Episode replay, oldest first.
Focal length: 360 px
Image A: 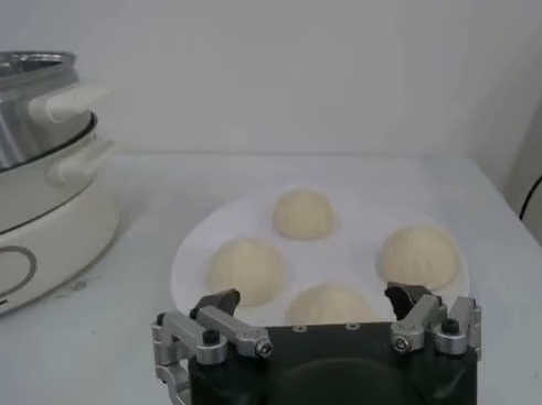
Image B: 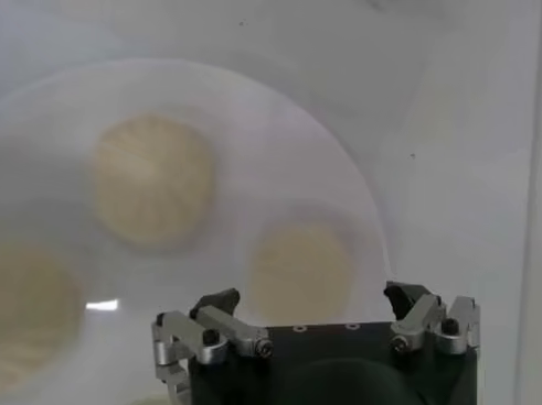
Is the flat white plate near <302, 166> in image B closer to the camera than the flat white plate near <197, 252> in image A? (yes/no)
Yes
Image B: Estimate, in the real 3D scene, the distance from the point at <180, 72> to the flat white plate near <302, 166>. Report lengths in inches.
4.4
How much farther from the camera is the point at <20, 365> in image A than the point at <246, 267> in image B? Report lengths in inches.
2.2
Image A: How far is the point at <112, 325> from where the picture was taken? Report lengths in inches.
14.4
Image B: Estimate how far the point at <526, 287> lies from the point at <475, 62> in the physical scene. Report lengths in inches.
9.5
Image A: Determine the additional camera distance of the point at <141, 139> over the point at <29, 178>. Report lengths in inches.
14.9
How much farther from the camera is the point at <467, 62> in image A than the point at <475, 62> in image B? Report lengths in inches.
7.9
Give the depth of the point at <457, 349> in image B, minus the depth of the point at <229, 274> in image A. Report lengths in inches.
-9.5
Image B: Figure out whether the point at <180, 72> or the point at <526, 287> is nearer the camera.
point at <180, 72>
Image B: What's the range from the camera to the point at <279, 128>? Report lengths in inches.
11.0
